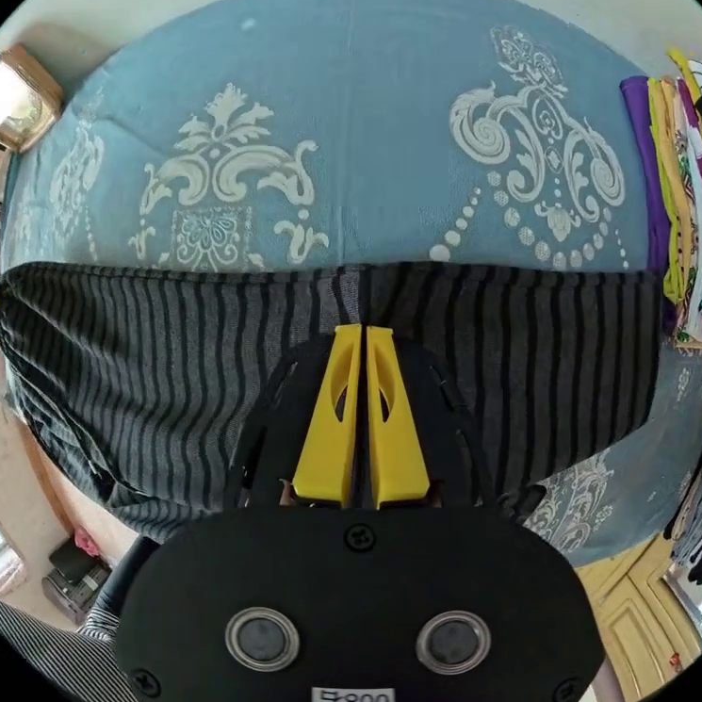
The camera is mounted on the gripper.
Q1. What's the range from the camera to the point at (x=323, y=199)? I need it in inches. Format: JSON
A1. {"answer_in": 9.1}

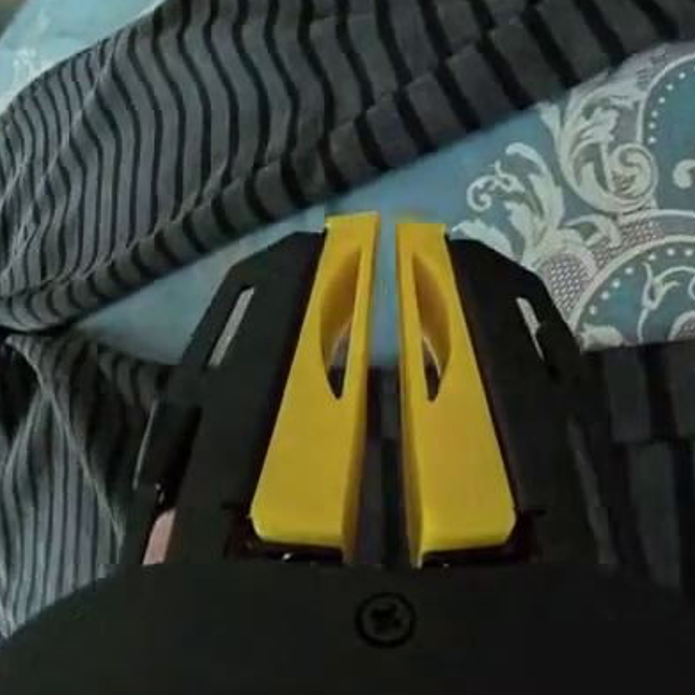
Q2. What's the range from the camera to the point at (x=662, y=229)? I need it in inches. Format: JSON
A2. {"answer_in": 8.1}

